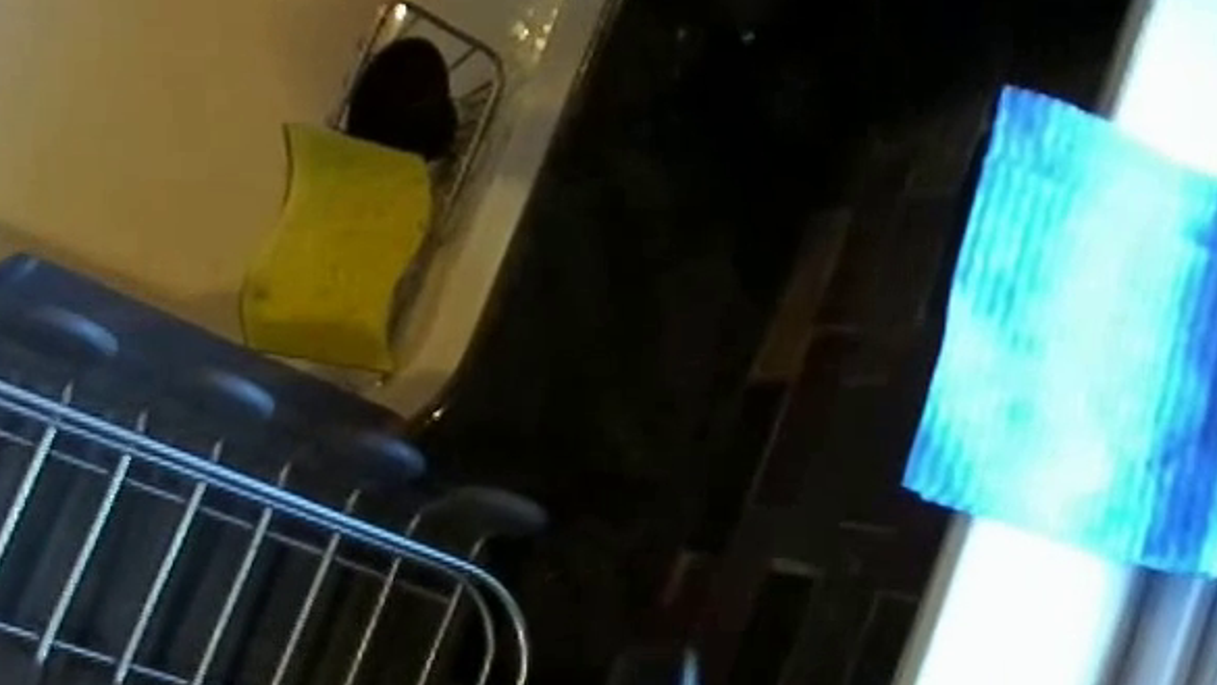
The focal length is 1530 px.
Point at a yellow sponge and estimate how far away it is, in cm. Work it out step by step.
Position in the image: (319, 286)
Edge pixels: (271, 234), (406, 269)
Size in pixels = sqrt((406 - 271)^2 + (269 - 234)^2) = 139 px
Physical size: about 6.7 cm
Distance from the camera = focal length * physical size / size in pixels = 1530 * 6.7 / 139 = 73.7 cm
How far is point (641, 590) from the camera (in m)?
0.818
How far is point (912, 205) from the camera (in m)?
0.745
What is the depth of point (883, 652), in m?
0.618
